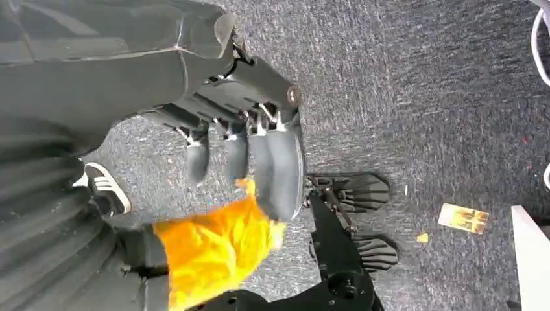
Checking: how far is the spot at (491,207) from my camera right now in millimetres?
564

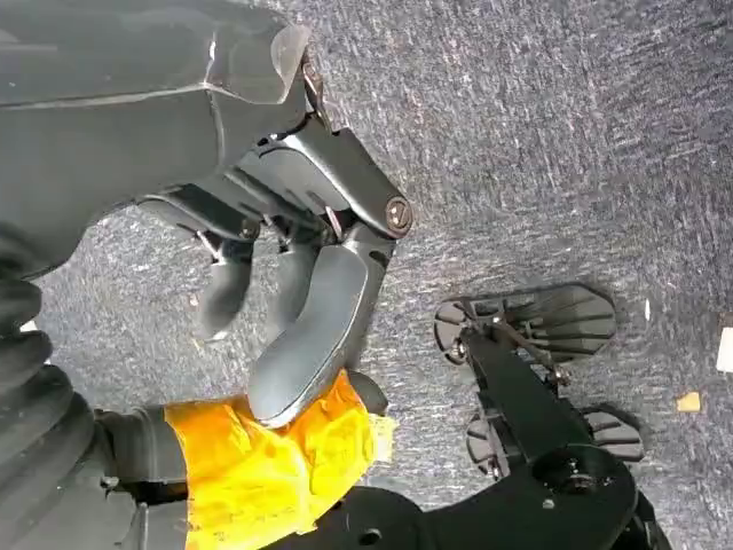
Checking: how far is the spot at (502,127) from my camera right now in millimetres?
593

